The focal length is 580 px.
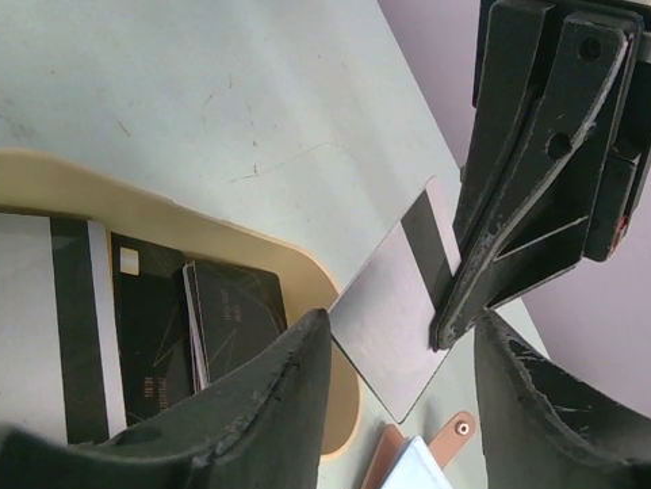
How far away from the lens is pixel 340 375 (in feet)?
0.948

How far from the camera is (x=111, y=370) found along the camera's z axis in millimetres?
214

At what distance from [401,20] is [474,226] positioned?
1.922 feet

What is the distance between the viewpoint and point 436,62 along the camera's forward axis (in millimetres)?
712

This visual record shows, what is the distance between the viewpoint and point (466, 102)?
0.708 meters

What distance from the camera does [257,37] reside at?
0.423 m

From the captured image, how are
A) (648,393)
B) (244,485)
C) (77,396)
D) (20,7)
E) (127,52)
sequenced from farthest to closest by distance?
(648,393), (127,52), (20,7), (77,396), (244,485)

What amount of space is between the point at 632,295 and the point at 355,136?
0.438 m

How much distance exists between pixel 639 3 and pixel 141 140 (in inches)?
8.99

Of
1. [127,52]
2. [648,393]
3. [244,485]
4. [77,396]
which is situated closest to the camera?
[244,485]

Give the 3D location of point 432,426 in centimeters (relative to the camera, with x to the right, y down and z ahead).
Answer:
(7.7, 13.0, 40.8)

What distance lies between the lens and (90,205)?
0.228 m

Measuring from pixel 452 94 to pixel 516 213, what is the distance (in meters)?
0.556

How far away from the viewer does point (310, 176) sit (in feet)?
1.341

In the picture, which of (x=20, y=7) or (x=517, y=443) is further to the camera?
(x=20, y=7)

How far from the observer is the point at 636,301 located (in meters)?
0.682

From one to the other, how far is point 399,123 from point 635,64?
1.283ft

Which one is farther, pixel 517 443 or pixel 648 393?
pixel 648 393

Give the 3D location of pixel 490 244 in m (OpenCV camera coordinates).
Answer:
(0.058, 0.000, 0.197)

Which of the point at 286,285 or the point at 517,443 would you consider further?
the point at 286,285

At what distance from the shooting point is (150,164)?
0.978 ft

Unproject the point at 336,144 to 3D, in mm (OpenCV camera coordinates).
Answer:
(10, -77, 454)

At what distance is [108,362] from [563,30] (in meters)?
0.191
